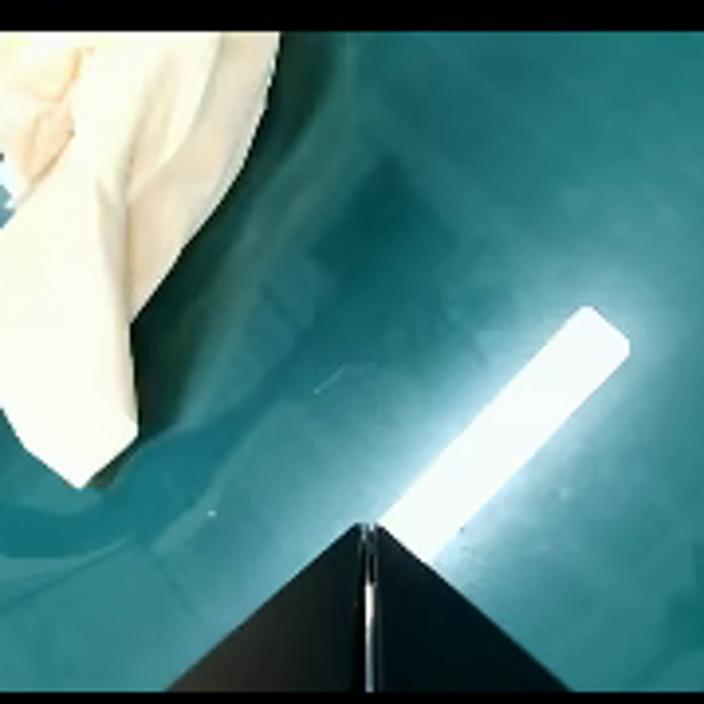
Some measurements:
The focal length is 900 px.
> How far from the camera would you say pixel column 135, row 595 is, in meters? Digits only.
0.523
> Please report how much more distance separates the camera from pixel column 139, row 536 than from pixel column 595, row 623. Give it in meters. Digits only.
0.115
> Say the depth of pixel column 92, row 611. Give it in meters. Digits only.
0.534
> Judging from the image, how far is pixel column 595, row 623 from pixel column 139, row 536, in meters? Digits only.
0.266
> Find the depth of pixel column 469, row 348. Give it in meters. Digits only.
0.461
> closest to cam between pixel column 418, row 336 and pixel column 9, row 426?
pixel column 418, row 336
